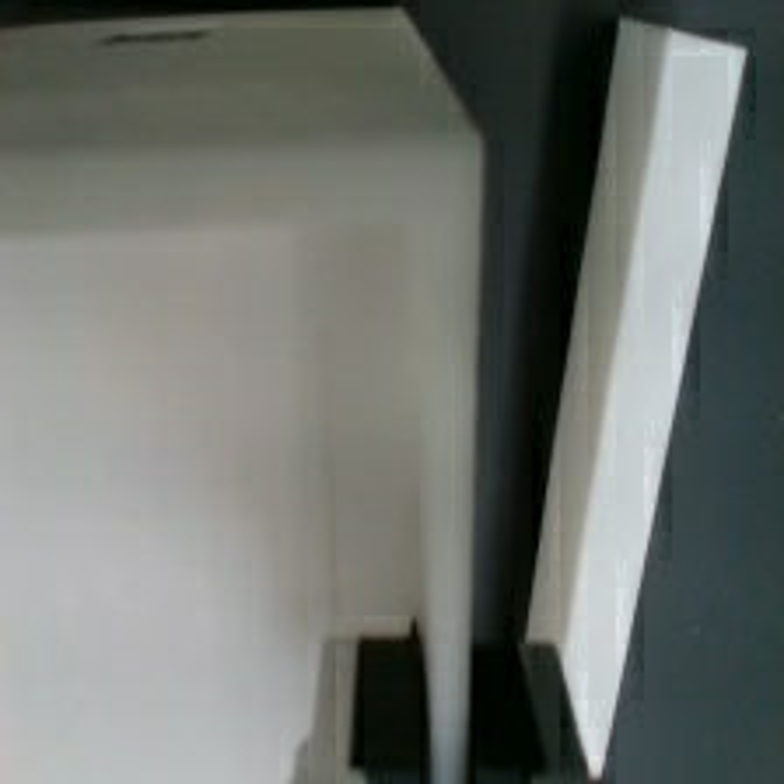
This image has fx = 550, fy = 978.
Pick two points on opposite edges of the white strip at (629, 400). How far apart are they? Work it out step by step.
True span ~ 3.4 cm
Opposite edges: (563, 390), (674, 408)
Span in the image = sqrt((674 - 563)**2 + (408 - 390)**2) = 112 px
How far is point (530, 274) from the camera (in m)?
0.180
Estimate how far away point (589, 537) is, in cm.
16.7
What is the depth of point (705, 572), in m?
0.209
